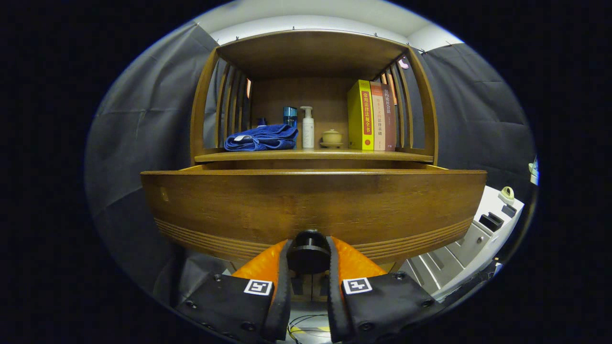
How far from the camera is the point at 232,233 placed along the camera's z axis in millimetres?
154

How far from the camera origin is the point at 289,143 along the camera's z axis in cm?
43.7

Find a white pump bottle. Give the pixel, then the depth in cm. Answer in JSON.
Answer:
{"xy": [307, 128], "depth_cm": 57.6}

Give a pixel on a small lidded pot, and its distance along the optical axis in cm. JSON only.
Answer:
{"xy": [331, 137], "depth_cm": 55.4}

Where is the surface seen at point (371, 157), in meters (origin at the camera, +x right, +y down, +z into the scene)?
(0.114, -0.043, 0.273)

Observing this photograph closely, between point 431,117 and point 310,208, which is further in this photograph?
point 431,117

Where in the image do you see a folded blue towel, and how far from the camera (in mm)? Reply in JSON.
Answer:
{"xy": [261, 137], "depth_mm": 374}

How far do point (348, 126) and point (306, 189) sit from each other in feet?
1.819

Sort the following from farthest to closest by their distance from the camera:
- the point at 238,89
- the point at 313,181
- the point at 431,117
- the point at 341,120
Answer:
the point at 341,120, the point at 238,89, the point at 431,117, the point at 313,181

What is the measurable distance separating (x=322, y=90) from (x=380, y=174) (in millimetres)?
622

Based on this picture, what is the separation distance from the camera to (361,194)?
143mm

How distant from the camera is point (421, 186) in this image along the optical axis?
140 millimetres

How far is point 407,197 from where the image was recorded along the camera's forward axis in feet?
0.471

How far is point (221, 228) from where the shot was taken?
0.504ft

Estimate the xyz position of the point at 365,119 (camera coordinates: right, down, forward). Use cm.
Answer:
(17.6, -21.7, 44.7)

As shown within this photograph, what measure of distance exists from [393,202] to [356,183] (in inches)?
1.95

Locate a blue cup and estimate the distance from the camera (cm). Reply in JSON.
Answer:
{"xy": [289, 115], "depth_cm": 54.9}

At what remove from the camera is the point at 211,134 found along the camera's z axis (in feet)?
2.826

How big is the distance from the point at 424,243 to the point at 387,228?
3.00 inches

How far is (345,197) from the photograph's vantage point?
14.4 centimetres

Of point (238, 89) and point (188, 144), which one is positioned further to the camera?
point (188, 144)
